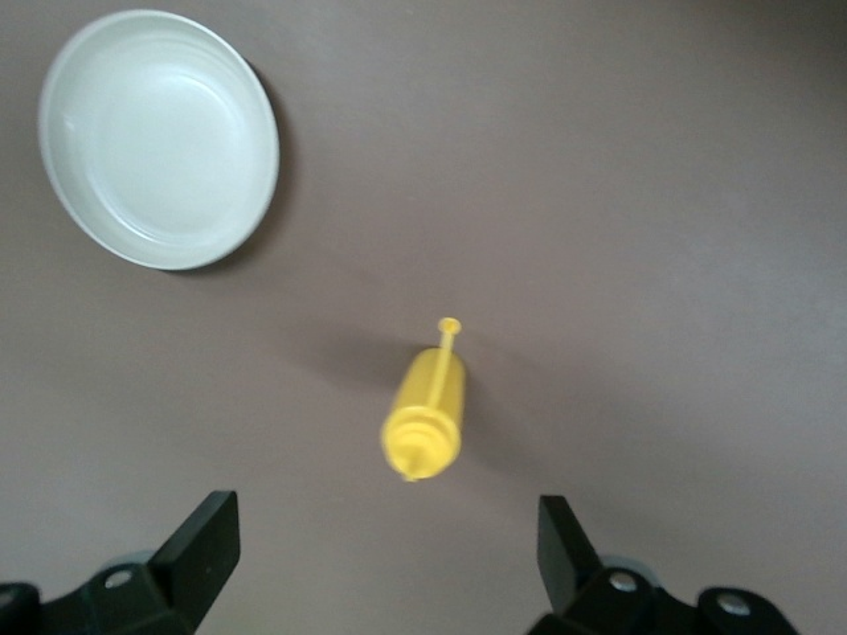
Prompt: I need to point straight at the off-white plate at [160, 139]. How much left/right, how much up/down? Round it.
Response: 21cm left and 18cm up to line up with the off-white plate.

Prompt: how much further forward from fingertips to the off-white plate
Round it.
Response: Looks like 29cm.

